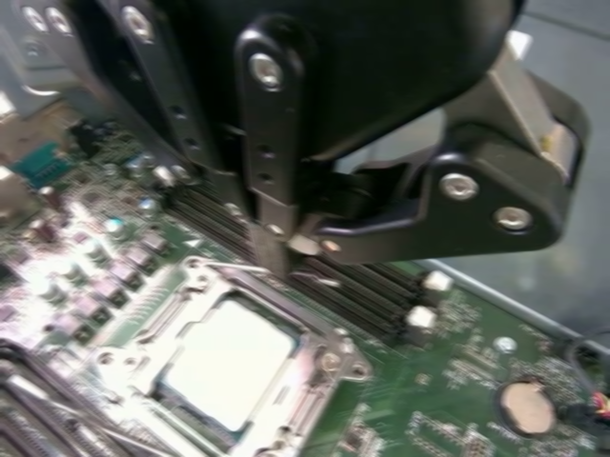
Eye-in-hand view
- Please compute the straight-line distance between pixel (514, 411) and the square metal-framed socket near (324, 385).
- about 7.8 cm
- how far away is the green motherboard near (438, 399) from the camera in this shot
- about 15.9 cm
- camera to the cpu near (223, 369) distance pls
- about 15.3 cm
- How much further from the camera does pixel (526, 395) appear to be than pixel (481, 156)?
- about 9.0 cm
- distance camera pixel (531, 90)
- about 7.1 cm
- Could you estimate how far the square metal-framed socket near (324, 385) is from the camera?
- about 15.5 cm
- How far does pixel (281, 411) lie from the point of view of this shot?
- about 14.7 cm
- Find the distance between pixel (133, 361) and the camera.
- about 15.7 cm
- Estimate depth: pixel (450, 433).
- about 15.2 cm
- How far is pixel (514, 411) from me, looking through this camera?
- about 15.2 cm
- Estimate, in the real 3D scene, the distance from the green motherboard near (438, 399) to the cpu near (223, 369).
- about 9.1 cm
